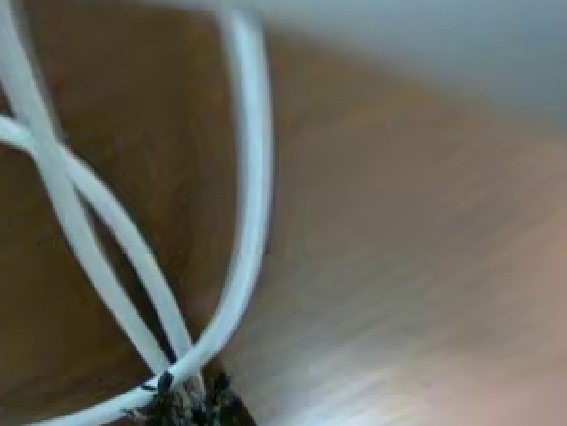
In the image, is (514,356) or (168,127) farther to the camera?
(514,356)

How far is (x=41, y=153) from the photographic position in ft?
0.273

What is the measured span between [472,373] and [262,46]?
0.215 ft

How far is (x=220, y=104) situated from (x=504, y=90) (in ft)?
0.146

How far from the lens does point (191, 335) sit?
96 mm

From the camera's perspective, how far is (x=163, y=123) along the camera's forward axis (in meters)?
0.088

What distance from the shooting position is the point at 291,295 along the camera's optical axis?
9.9 cm

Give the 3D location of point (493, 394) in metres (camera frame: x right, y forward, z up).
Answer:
(0.036, 0.113, -0.032)

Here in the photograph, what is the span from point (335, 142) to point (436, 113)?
0.016 meters

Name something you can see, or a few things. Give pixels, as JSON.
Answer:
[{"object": "white cable", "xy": [438, 12]}]

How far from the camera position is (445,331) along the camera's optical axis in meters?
0.108

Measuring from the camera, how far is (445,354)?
4.29 inches

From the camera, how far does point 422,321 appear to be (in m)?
0.107

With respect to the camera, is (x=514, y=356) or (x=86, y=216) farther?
(x=514, y=356)

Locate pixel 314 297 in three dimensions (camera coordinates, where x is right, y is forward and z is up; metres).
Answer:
(0.004, 0.100, -0.013)

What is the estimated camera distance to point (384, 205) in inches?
3.95
